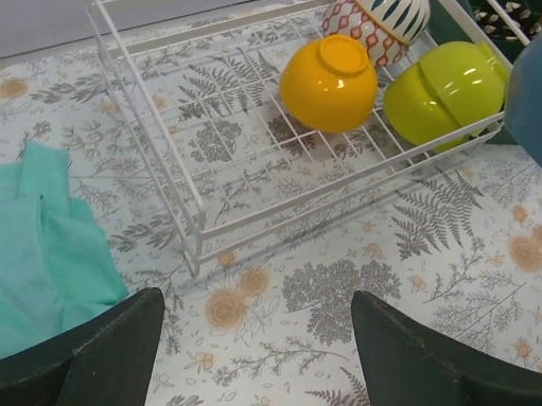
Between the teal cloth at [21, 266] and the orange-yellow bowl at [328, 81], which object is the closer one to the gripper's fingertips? The teal cloth
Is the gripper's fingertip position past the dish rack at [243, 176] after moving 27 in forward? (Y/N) Y
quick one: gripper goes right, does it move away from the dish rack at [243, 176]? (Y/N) Y
